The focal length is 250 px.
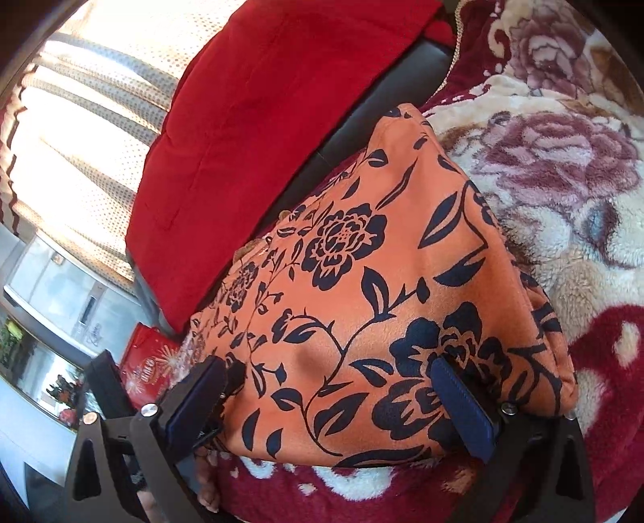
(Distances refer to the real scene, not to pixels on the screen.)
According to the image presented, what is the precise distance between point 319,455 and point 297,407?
3.4 cm

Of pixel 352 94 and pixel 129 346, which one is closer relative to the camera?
pixel 352 94

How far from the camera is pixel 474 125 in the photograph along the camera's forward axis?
0.171 meters

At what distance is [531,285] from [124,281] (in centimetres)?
167.6

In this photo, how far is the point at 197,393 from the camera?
8.1cm

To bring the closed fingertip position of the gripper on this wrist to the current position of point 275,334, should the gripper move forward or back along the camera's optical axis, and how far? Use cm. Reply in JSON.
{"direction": "forward", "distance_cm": 5.5}

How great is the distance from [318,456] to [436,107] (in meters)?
0.394

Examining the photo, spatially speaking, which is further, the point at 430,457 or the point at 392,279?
the point at 392,279

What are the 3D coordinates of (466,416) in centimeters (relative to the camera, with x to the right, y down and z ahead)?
(5.0, 4.8, 6.8)

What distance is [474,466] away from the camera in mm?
73

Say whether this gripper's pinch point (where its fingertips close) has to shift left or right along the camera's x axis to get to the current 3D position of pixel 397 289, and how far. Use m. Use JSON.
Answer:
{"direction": "right", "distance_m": 0.035}

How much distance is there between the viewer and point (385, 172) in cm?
17.6

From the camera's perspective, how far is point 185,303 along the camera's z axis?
2.530 ft

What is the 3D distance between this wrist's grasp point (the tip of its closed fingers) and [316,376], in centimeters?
2.3

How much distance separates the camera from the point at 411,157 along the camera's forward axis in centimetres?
14.4

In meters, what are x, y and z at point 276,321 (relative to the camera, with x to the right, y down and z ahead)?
(-0.040, 0.032, 0.196)

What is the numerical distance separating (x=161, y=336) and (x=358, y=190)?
93.2cm

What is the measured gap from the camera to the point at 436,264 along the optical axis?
0.105 meters

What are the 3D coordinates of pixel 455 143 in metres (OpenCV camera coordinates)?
(0.119, -0.126, 0.177)

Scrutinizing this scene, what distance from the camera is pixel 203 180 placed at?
0.524 metres

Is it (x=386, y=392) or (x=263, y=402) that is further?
(x=263, y=402)

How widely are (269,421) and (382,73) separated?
0.479 m

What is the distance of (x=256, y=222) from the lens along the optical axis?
52.2cm

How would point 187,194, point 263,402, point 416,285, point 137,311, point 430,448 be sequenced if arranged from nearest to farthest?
point 430,448
point 416,285
point 263,402
point 187,194
point 137,311

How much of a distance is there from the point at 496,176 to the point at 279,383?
20.9 centimetres

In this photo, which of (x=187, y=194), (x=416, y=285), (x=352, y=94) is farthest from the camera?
(x=187, y=194)

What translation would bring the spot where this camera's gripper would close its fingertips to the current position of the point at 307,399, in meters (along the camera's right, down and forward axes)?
(-0.012, 0.034, 0.005)
